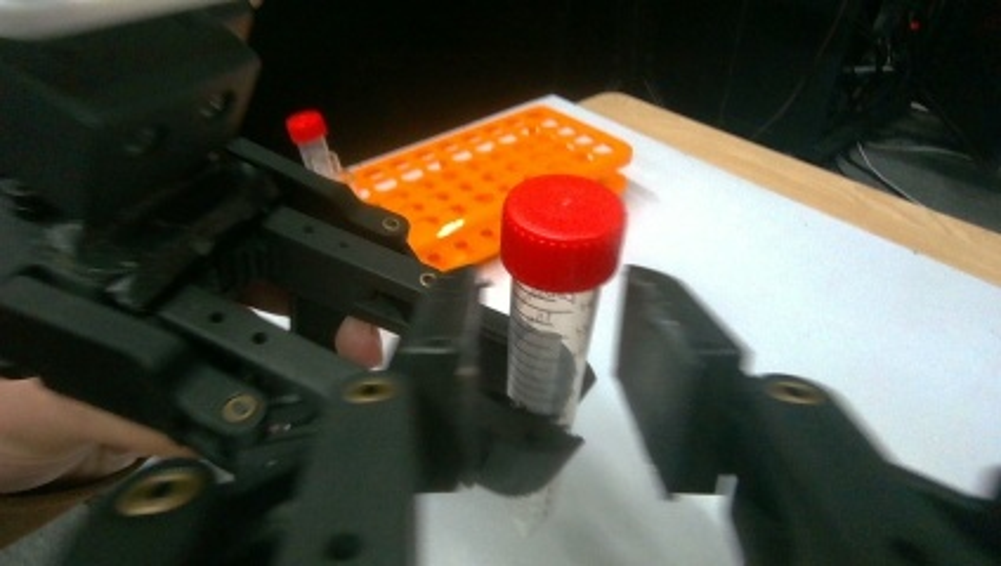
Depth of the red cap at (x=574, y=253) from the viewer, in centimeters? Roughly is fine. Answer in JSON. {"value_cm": 9}
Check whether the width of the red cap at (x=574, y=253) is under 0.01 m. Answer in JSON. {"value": false}
